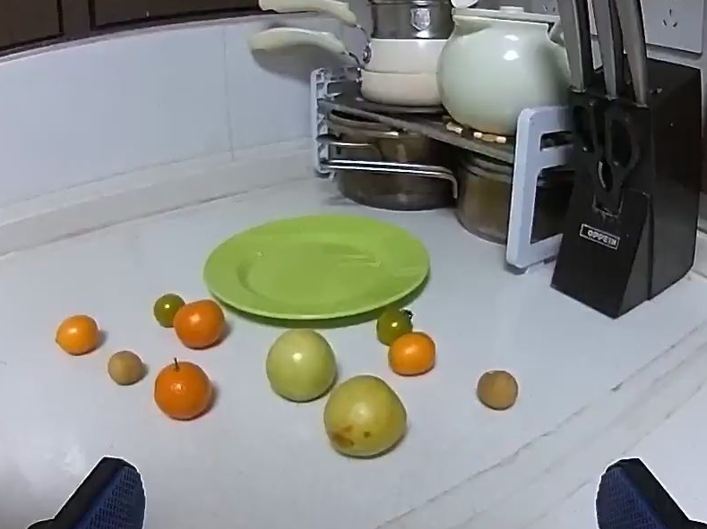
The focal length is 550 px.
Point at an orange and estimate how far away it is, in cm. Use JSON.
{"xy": [181, 386], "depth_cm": 35.0}
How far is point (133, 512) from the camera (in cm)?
10.0
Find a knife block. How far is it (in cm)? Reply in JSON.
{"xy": [629, 244], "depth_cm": 44.4}
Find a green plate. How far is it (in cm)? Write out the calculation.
Location: (315, 265)
Edge pixels: (204, 267), (428, 267)
Apparent size = 428 − 204 = 224 px
Actual size ≈ 21.7 cm
Distance = focal length × actual size / apparent size = 550 × 21.7 / 224 = 53.3 cm
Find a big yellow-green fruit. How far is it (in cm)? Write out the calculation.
Location: (365, 418)
Edge pixels: (339, 384), (386, 450)
Apparent size = √((386 − 339)² + (450 − 384)²) = 81 px
Actual size ≈ 4.9 cm
Distance = focal length × actual size / apparent size = 550 × 4.9 / 81 = 33.3 cm
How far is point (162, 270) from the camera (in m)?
0.559
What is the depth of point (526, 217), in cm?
50.8
